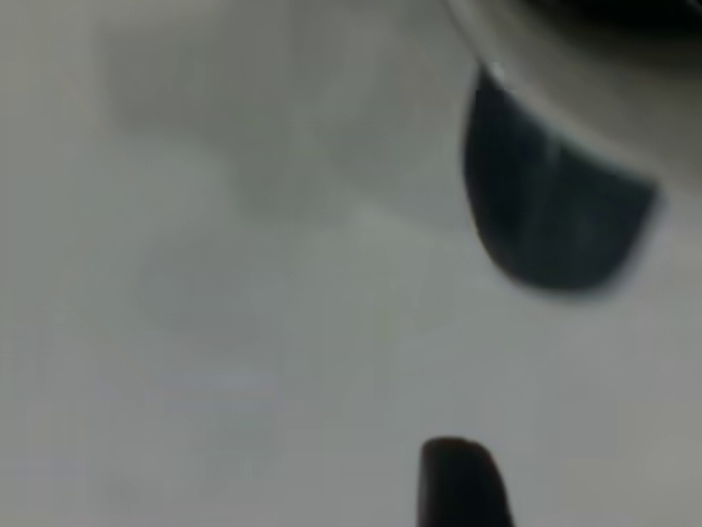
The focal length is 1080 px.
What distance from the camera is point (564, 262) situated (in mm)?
258

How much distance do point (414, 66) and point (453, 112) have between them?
0.014m

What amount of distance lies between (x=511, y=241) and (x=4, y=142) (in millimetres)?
121

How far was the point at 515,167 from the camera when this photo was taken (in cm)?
24.2

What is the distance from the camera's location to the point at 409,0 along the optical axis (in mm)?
228

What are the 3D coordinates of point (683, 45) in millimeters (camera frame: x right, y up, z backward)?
(66, 44, -222)

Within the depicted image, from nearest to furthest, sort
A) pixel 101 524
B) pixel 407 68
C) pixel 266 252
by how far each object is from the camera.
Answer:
pixel 407 68 < pixel 266 252 < pixel 101 524

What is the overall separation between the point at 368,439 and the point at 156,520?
0.248ft

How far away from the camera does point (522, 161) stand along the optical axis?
241 mm

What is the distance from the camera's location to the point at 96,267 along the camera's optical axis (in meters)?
0.273

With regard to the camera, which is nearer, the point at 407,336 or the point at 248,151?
the point at 248,151

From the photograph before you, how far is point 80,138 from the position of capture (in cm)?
25.1

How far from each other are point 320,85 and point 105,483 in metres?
0.149

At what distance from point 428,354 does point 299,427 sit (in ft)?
0.147

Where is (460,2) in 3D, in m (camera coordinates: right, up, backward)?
(0.022, 0.052, -0.219)

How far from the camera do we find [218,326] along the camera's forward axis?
28.2 centimetres

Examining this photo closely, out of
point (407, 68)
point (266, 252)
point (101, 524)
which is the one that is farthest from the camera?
point (101, 524)

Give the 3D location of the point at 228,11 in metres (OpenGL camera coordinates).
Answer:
(-0.026, 0.054, -0.231)

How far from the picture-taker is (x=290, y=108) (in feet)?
0.800

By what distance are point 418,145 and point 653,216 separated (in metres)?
0.056

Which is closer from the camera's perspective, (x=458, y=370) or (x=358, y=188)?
(x=358, y=188)

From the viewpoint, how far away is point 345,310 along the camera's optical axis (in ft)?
0.909

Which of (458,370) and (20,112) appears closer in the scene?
(20,112)
